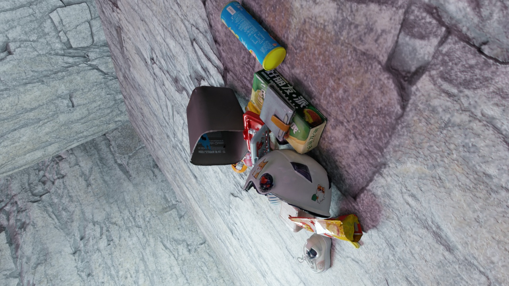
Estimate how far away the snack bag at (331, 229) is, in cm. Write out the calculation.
Edges: (288, 218), (358, 218)
True size ≈ 20.0 cm
Size in the image = 358 - 288 = 70 px
Focal length ≈ 360 px
Distance from the camera = focal length * true size / size in the image = 360 * 20.0 / 70 = 102.9 cm
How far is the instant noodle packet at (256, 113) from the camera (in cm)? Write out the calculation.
Edges: (248, 103), (258, 130)
True size ≈ 9.3 cm
Size in the image = sqrt((258 - 248)^2 + (130 - 103)^2) = 29 px
Distance from the camera = focal length * true size / size in the image = 360 * 9.3 / 29 = 115.4 cm
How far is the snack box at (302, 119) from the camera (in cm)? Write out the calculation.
Edges: (252, 82), (320, 138)
True size ≈ 24.0 cm
Size in the image = sqrt((320 - 252)^2 + (138 - 82)^2) = 88 px
Distance from the camera = focal length * true size / size in the image = 360 * 24.0 / 88 = 98.2 cm
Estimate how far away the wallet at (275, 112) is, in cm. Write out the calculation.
Edges: (269, 84), (281, 140)
True size ≈ 15.1 cm
Size in the image = sqrt((281 - 269)^2 + (140 - 84)^2) = 57 px
Distance from the camera = focal length * true size / size in the image = 360 * 15.1 / 57 = 95.4 cm
